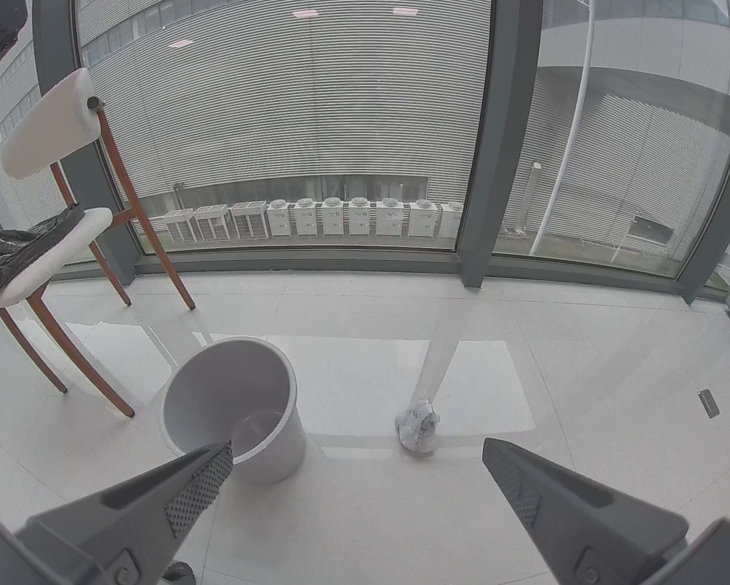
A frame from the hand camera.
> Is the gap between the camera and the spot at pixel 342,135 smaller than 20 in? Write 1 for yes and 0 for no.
0
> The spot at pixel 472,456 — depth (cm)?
46.8
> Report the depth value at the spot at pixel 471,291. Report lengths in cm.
85.5
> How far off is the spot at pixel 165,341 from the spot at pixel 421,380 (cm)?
76.4
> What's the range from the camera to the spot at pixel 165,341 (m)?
0.674
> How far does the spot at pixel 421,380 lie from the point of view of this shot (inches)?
24.1
